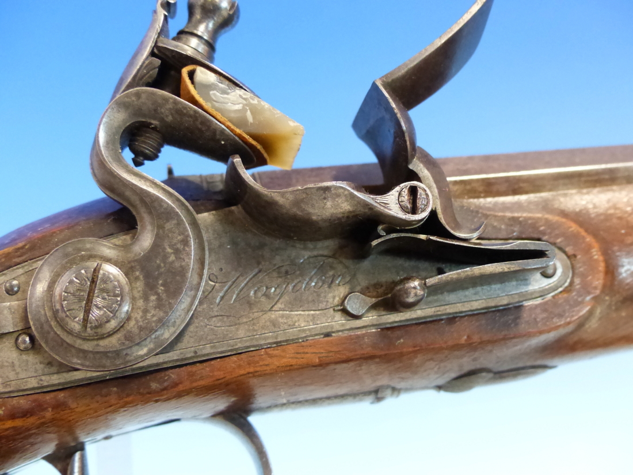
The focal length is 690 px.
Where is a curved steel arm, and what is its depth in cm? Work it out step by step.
Pixel: (325, 206)
Edges: (228, 197), (430, 210)
Size in pixels = sqrt((430 - 228)**2 + (210 - 197)**2) = 202 px
True size ~ 3.5 cm
Distance = focal length * true size / size in pixels = 690 * 3.5 / 202 = 12.0 cm
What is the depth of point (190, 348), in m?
0.119
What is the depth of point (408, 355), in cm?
12.8
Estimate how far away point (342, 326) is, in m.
0.124
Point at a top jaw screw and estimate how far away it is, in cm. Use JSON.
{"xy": [145, 145], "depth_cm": 12.1}
